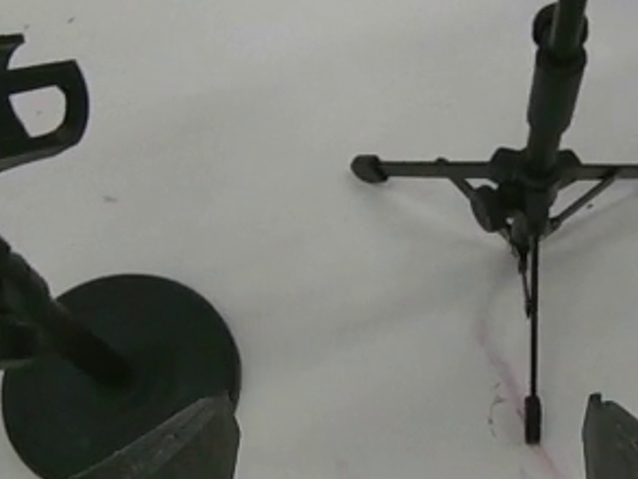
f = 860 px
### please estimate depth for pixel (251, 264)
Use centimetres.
~46.8 centimetres

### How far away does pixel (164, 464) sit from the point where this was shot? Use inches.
~4.5 inches

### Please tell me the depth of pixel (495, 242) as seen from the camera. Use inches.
~18.0 inches

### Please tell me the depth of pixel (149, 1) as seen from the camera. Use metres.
~0.564 metres

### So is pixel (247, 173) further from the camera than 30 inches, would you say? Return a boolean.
false

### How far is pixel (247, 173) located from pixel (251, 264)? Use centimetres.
~5.8 centimetres

